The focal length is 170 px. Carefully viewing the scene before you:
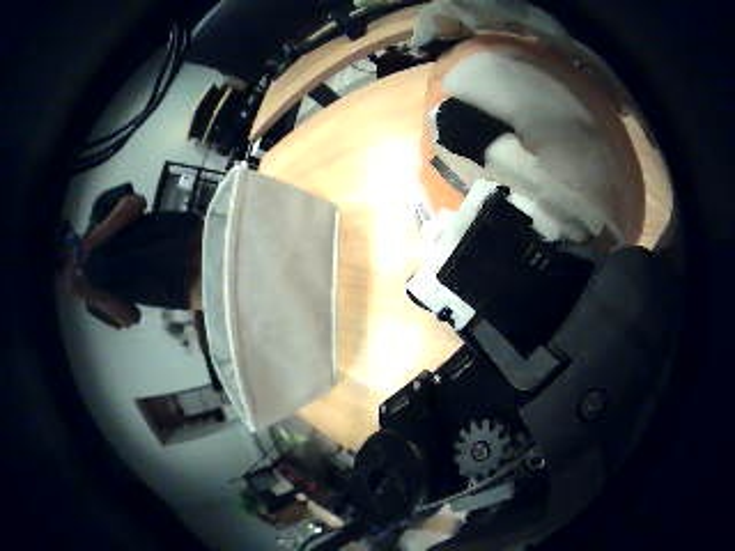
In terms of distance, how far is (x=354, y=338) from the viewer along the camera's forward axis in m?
0.254

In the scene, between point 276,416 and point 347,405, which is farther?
point 347,405

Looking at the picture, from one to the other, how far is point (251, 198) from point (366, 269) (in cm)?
16.7

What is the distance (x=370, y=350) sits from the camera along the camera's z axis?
0.782 ft

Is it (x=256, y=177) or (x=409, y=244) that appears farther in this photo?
(x=409, y=244)

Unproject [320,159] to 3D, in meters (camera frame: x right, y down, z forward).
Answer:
(-0.089, -0.221, 0.301)

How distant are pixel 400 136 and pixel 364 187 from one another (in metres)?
0.094

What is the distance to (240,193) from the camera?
140mm

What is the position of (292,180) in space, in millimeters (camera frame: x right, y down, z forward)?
(-165, -209, 352)

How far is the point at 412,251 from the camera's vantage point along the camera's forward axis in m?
0.206

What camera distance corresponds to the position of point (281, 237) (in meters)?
0.188

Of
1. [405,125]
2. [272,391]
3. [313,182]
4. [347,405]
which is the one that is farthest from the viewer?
[313,182]

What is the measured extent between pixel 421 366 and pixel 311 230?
0.228 meters

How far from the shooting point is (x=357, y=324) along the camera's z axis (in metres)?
0.252

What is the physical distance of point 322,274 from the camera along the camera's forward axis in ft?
0.809

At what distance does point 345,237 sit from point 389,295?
0.361 ft

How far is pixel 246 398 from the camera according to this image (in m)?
0.142

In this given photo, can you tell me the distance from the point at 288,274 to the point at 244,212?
86mm

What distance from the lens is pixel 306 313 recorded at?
0.733 feet

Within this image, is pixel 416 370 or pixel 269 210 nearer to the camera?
pixel 269 210

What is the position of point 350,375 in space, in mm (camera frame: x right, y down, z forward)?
(-25, 172, 261)

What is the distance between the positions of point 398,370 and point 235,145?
2.966m

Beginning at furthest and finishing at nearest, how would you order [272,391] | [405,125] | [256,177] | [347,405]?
[347,405]
[405,125]
[272,391]
[256,177]
